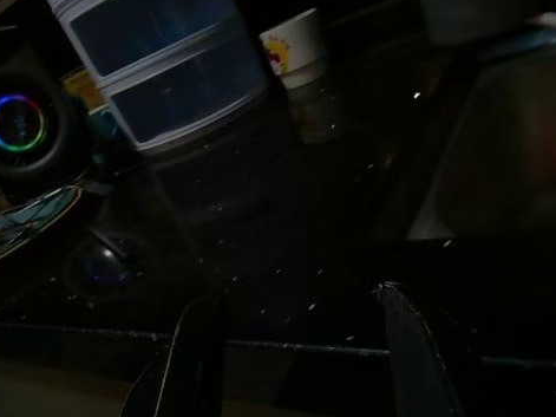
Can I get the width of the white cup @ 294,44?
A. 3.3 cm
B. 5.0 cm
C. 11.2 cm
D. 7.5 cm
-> D
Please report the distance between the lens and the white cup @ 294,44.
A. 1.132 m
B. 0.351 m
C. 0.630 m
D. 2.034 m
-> C
